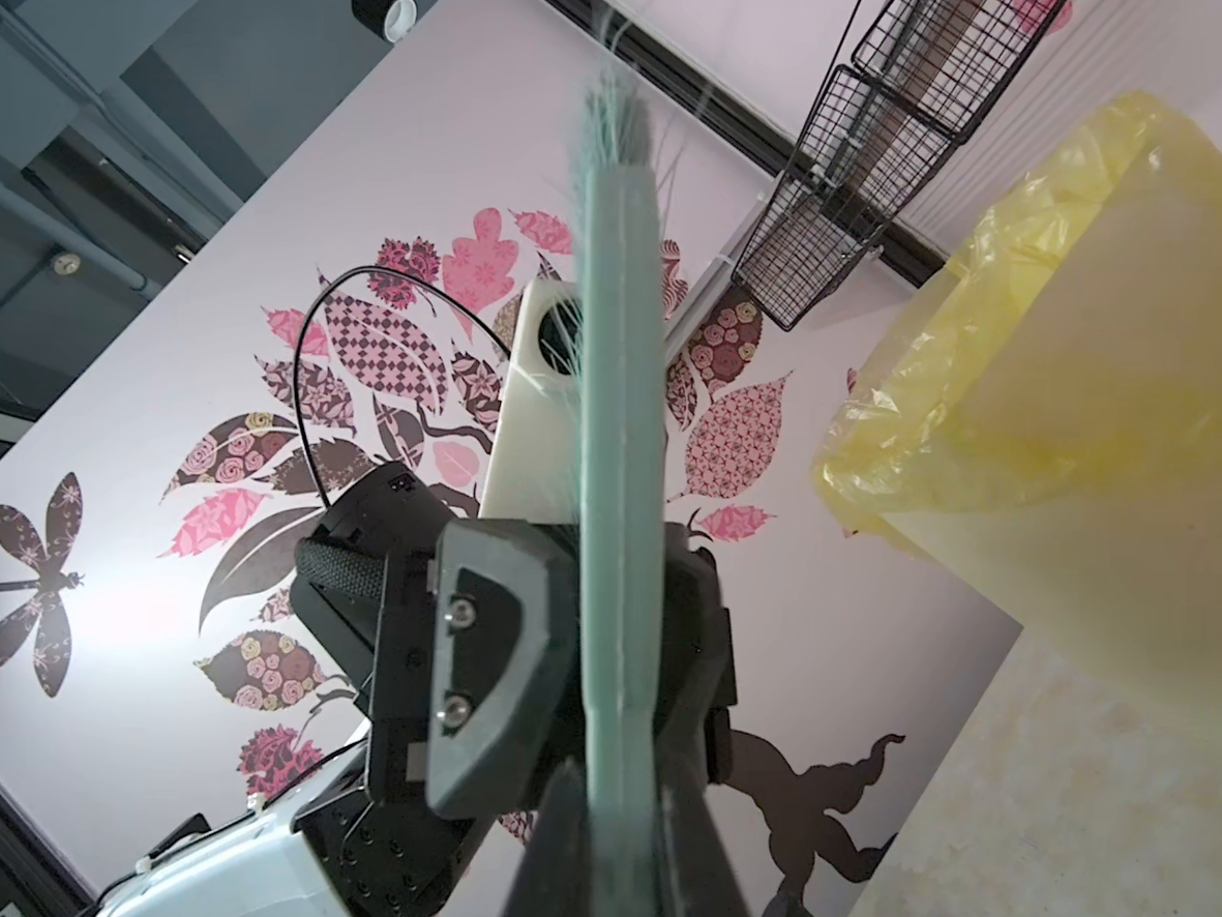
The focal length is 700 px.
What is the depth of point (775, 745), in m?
0.72
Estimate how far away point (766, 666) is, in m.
0.74
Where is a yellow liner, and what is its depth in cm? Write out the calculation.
Location: (982, 380)
Opposite edges: (985, 214), (1138, 486)
Apparent size = √((1138 − 985)² + (486 − 214)²) = 312 px
Actual size ≈ 12.7 cm
Distance from the camera = focal length × actual size ÷ apparent size = 700 × 12.7 ÷ 312 = 28.5 cm
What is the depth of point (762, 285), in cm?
80.1
